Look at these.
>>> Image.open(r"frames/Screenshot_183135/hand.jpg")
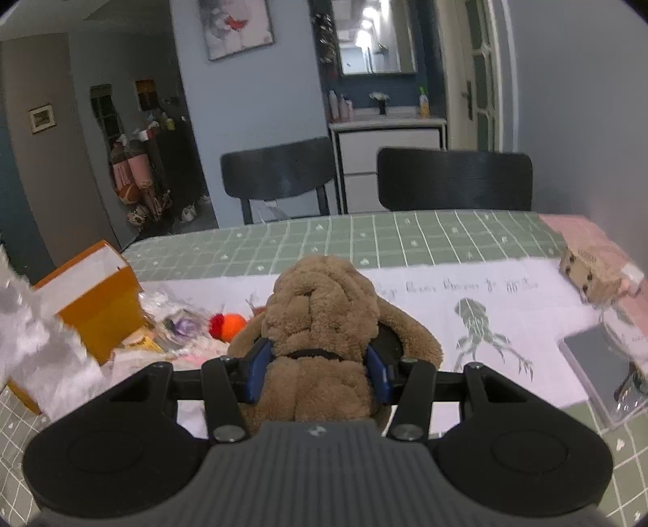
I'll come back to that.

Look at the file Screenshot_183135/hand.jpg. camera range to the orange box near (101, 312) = 357 millimetres
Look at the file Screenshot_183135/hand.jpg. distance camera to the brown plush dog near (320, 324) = 119 millimetres
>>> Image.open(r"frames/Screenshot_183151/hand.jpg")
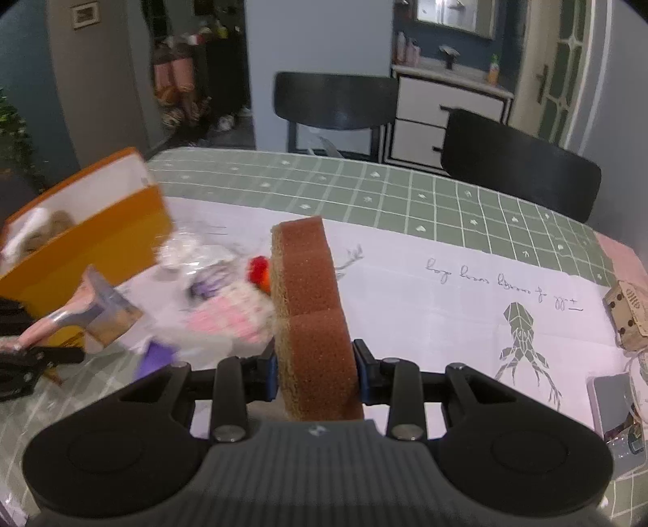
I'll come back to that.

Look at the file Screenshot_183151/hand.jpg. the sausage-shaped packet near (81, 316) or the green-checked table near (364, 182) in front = The sausage-shaped packet
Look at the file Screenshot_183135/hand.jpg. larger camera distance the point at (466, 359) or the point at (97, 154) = The point at (97, 154)
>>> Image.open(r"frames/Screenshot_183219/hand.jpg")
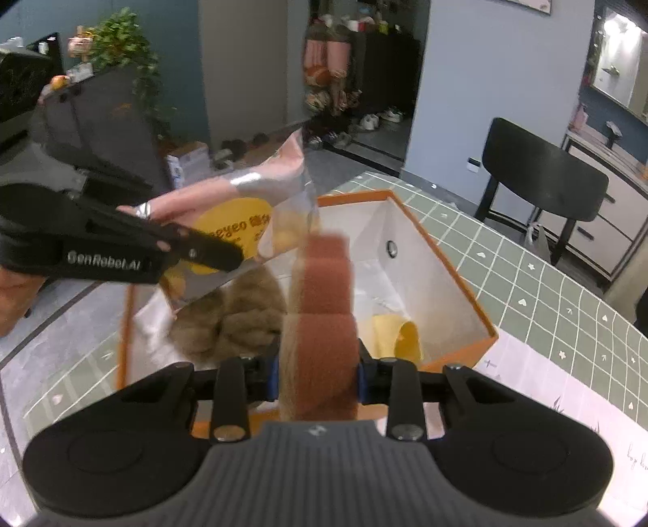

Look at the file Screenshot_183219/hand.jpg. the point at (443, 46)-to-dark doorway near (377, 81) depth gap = 1231 millimetres
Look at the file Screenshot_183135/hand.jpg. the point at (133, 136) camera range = 2424 millimetres
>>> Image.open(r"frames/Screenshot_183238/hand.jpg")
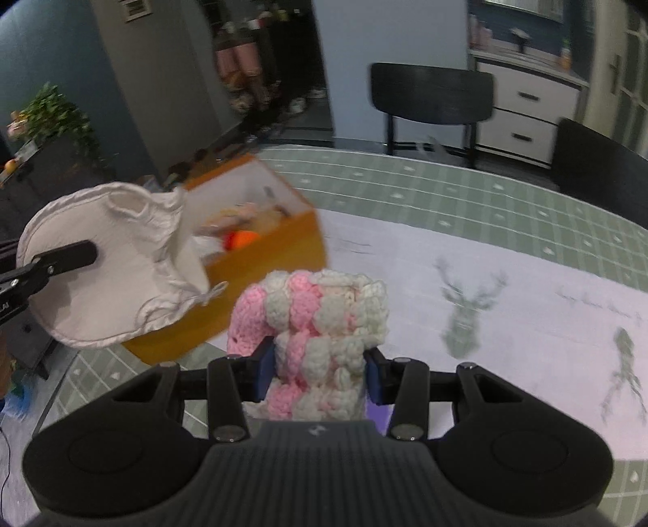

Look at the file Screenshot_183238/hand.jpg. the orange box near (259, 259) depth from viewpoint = 347 millimetres
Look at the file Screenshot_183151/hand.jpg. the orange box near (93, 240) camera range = 300 millimetres
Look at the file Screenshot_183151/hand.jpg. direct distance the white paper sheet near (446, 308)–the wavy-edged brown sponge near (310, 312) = 273 millimetres
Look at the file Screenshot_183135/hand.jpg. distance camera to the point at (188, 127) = 3032 millimetres
